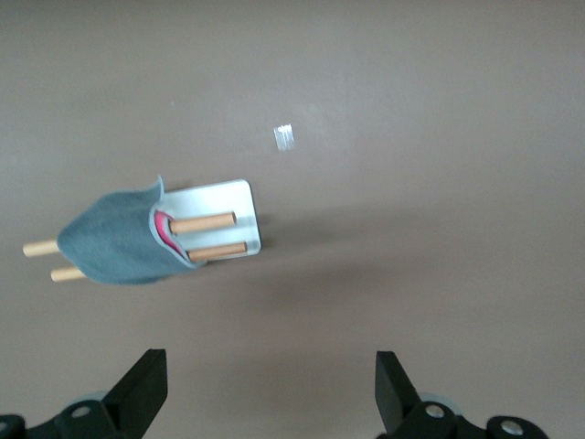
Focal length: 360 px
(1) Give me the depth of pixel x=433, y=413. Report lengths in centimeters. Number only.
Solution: 10.2
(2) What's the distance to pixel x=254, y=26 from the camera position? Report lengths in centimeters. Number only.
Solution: 47.0
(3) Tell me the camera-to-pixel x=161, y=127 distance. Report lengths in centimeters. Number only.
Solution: 49.7
